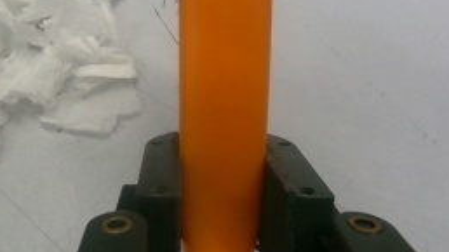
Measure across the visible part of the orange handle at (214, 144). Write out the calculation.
Real size ≈ 2.0 cm
Endpoints: (180, 144), (265, 144)
Apparent size = 265 - 180 = 85 px
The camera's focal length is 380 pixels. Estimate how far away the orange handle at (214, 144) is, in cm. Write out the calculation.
Distance from the camera = focal length × real size / apparent size = 380 × 2.0 / 85 = 8.9 cm
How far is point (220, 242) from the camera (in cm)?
9.2
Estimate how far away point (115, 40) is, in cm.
24.6
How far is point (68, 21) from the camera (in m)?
0.264
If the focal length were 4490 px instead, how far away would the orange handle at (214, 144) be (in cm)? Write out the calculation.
Distance from the camera = focal length × real size / apparent size = 4490 × 2.0 / 85 = 105.6 cm
